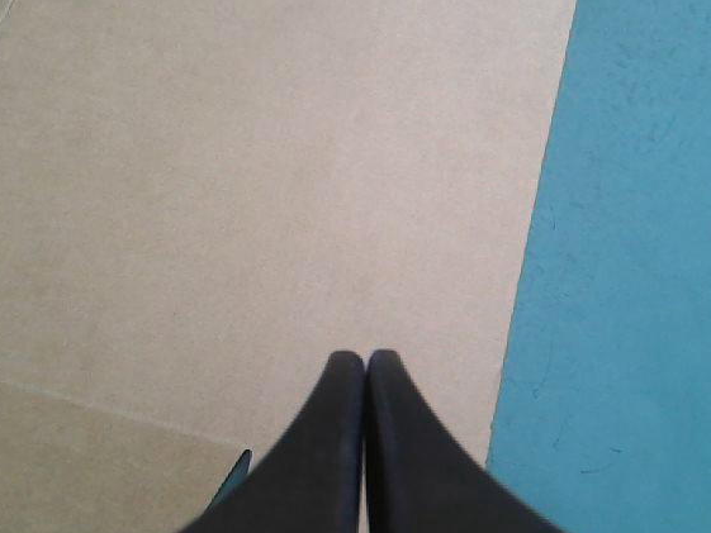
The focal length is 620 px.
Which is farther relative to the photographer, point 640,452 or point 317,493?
point 640,452

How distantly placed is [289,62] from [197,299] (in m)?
0.13

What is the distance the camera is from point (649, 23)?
1.138ft

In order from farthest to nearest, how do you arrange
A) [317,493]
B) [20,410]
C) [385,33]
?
[385,33]
[20,410]
[317,493]

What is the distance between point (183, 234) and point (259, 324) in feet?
0.18

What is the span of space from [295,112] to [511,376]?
16.5 centimetres

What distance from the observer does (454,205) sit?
0.31 m

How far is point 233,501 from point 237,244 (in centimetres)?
22.7

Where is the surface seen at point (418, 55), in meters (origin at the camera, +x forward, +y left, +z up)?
(0.328, -0.034, 0.113)

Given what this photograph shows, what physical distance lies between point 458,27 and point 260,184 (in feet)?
0.46

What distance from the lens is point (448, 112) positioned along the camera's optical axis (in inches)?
12.65

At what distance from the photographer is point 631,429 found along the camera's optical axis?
0.29 m

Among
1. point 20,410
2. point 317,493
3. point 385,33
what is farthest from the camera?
point 385,33

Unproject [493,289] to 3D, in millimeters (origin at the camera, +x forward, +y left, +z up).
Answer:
(300, -66, -11)

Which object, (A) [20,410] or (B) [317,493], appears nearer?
(B) [317,493]

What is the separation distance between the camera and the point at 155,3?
0.32m

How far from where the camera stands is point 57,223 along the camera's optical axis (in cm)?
28.6

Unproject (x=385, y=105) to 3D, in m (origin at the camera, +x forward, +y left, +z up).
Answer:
(0.319, -0.016, 0.083)

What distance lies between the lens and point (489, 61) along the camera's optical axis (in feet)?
1.09

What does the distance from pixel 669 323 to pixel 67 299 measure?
0.28 m

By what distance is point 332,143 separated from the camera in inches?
12.22

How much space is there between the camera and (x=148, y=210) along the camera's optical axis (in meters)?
0.29
